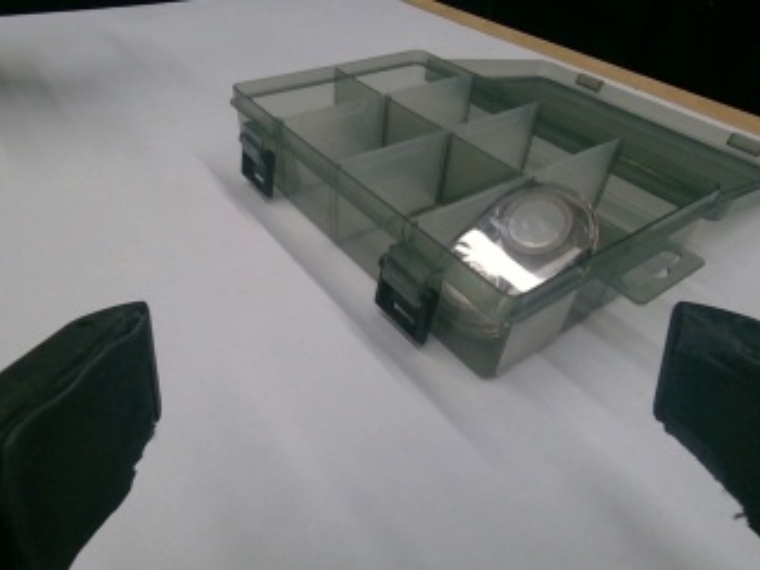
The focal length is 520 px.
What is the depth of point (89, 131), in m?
0.312
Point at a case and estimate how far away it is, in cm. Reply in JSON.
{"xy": [511, 186], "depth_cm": 20.4}
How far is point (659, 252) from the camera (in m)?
0.188
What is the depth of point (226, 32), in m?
0.470
